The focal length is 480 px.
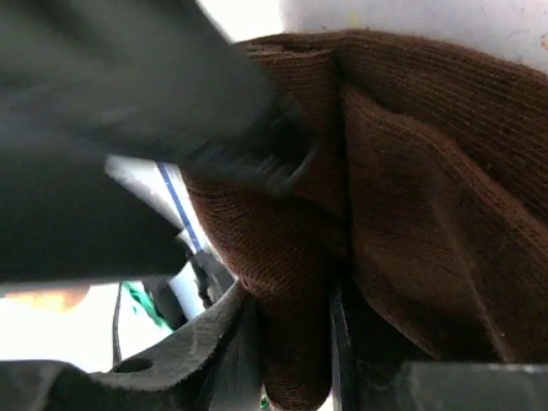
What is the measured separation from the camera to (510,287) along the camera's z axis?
2.83 inches

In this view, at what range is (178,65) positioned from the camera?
6.6 centimetres

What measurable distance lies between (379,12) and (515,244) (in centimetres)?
5.0

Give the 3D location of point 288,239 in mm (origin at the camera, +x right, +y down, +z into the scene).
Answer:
(4, 8, 116)

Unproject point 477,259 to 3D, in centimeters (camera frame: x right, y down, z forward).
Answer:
(3.4, 0.9, 7.7)

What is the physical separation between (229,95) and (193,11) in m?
0.015

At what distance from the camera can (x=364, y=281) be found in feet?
0.402

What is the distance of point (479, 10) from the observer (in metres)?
0.070

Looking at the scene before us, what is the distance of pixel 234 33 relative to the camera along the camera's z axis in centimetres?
15.0

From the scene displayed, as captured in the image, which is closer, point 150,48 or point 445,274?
point 150,48

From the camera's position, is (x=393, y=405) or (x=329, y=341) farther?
(x=329, y=341)

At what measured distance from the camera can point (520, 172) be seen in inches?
2.70

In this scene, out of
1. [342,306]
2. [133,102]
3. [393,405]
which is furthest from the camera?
[342,306]

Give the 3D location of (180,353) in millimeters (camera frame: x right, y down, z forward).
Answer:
(-15, 25, 80)

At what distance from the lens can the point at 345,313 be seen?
0.328ft

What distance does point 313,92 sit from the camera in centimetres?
10.6

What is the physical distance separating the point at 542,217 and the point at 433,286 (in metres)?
0.038

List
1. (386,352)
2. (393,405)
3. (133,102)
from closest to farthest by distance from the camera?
(393,405) < (133,102) < (386,352)

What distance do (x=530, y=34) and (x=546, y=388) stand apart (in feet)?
0.173

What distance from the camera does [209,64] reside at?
7.0 centimetres

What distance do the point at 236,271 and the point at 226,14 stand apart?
8.0 cm

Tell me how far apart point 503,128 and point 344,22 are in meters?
0.046

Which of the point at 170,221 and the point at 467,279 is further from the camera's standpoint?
the point at 170,221
